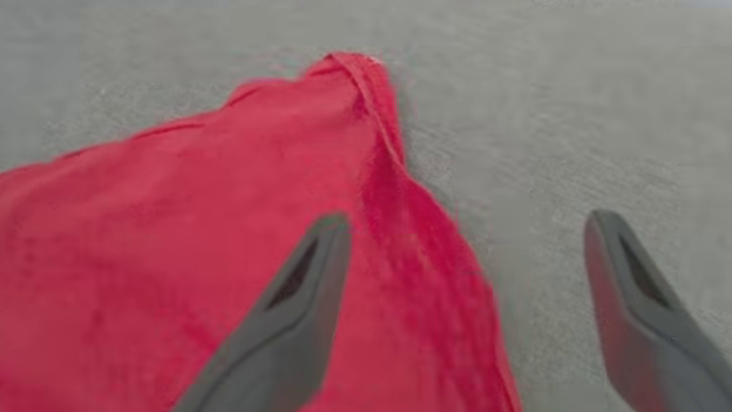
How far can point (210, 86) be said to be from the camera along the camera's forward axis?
0.924 feet

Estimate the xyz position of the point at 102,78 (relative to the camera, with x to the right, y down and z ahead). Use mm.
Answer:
(-125, -62, 293)

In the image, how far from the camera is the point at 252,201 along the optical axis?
0.250 metres

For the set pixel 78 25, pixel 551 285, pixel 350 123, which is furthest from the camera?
pixel 78 25

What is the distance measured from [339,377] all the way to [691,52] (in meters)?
0.222

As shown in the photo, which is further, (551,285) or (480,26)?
(480,26)

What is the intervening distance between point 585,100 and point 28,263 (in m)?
0.239

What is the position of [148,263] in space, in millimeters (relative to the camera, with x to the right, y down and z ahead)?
(-82, 21, 243)

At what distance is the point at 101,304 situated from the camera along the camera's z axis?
238mm

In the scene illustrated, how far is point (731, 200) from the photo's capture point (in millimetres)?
226

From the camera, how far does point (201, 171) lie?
0.256 meters

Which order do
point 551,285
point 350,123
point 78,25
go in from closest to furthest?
point 551,285
point 350,123
point 78,25

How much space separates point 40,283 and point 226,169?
0.256 ft

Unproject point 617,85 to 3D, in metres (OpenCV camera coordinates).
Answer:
(0.118, -0.056, 0.259)

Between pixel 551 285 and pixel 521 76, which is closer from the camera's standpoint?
pixel 551 285

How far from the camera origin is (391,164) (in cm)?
25.1

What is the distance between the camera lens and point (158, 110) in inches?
10.99

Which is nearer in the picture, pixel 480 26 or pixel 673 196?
pixel 673 196

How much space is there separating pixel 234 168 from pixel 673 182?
18.6 centimetres

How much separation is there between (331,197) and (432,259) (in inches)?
1.95

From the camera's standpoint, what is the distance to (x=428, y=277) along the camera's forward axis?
22.9cm

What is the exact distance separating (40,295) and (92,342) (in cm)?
2.9

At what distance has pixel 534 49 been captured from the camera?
27.4cm
